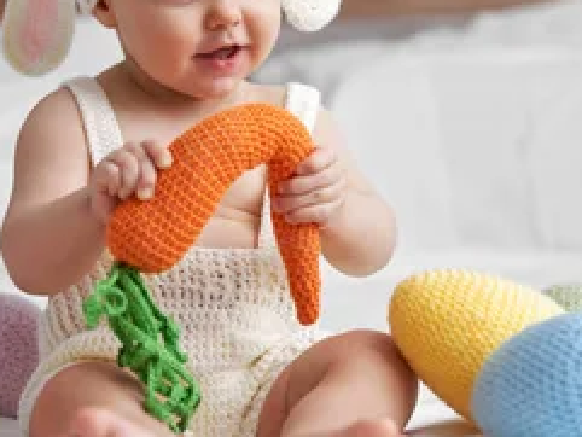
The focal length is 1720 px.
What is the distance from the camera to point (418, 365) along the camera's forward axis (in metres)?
1.23

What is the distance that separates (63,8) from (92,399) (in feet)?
1.33

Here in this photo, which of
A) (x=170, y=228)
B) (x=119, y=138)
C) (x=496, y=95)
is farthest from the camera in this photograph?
(x=496, y=95)

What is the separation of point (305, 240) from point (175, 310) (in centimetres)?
14

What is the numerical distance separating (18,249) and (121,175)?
153 millimetres

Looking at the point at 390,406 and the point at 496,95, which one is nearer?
the point at 390,406

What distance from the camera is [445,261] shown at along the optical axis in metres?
2.28

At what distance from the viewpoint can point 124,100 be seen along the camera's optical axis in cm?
142

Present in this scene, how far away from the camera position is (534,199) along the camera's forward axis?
248cm

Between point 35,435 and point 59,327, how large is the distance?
15cm

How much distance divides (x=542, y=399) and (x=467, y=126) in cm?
144

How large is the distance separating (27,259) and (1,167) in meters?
1.12

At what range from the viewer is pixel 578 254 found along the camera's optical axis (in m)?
2.43

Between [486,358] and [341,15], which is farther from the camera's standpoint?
[341,15]

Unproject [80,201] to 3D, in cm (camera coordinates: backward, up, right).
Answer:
(-122, 1, -15)

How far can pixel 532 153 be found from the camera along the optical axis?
251cm

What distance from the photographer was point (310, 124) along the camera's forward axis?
1.47 metres

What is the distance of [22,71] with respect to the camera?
1500mm

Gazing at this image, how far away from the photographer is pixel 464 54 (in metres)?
2.57

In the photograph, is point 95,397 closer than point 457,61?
Yes

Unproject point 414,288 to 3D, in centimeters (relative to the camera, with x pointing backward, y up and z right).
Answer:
(-124, -5, 9)

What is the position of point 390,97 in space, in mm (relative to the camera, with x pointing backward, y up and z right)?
(-2497, 175, 144)

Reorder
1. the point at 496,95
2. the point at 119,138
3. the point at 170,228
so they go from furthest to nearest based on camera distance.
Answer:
the point at 496,95 > the point at 119,138 > the point at 170,228
